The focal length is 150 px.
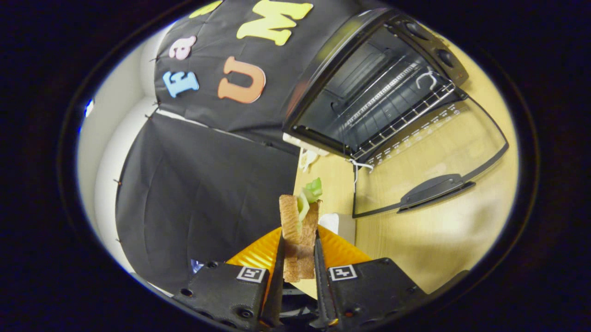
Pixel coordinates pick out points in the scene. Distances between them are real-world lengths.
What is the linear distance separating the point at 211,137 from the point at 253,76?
613 mm

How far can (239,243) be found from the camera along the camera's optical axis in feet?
2.813

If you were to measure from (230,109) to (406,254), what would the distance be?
1.075 m

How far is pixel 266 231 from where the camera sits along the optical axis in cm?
94.0

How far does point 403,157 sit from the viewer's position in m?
0.221

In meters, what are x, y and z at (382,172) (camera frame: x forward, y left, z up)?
(0.258, -0.160, -0.001)

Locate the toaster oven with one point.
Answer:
(369,87)

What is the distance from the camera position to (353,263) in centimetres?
7.1

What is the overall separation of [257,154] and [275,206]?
0.430m

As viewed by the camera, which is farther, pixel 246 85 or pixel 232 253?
pixel 232 253

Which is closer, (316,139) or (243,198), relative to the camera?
(316,139)

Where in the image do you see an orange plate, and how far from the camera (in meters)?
(339,252), 0.086 meters

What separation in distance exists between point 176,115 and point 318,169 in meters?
1.372

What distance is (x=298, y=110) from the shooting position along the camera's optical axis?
205mm

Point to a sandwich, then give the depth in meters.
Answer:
[299,230], 0.113 meters

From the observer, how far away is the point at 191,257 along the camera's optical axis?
2.223ft

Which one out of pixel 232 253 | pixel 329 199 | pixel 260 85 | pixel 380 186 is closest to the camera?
pixel 380 186

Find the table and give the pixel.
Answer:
(438, 240)

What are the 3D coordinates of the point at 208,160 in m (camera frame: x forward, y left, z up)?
(0.937, 0.645, 0.095)

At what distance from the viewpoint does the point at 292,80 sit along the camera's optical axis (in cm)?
58.4

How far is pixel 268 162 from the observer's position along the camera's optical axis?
3.371 feet
